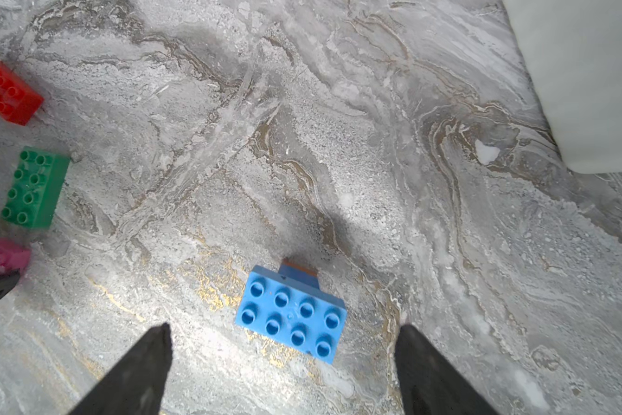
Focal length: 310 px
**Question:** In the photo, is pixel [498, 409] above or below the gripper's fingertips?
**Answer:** below

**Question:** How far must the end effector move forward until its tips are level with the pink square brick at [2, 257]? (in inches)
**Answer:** 5.3 inches

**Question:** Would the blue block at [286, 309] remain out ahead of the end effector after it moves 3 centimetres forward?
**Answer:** yes

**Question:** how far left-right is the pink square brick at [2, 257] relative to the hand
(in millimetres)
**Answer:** 234 millimetres to the left

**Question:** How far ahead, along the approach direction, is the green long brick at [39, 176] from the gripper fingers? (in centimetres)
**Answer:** 17.1 centimetres

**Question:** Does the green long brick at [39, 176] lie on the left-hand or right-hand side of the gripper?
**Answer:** left

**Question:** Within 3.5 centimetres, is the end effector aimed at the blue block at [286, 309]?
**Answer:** no

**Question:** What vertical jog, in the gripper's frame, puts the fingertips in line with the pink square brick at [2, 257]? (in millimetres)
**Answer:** 89 millimetres down

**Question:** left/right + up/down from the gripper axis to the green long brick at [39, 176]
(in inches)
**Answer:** 8.3 inches to the left, 1.5 inches down

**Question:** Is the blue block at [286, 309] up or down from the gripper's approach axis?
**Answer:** down

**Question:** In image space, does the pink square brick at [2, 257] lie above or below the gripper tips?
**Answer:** above

